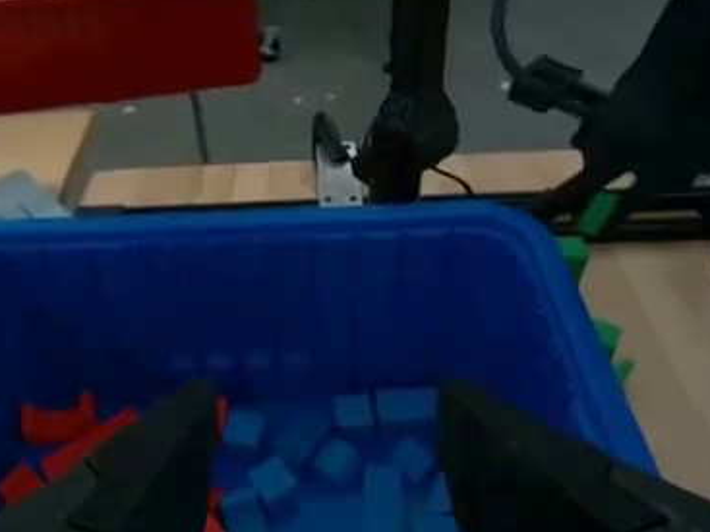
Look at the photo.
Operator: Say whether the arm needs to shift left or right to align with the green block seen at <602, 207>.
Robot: Right.
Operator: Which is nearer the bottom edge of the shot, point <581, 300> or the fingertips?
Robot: The fingertips.
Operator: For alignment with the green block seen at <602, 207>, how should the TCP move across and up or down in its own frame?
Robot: 23.4 cm to the right, 3.9 cm down.
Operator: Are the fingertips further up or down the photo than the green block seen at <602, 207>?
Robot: Down.
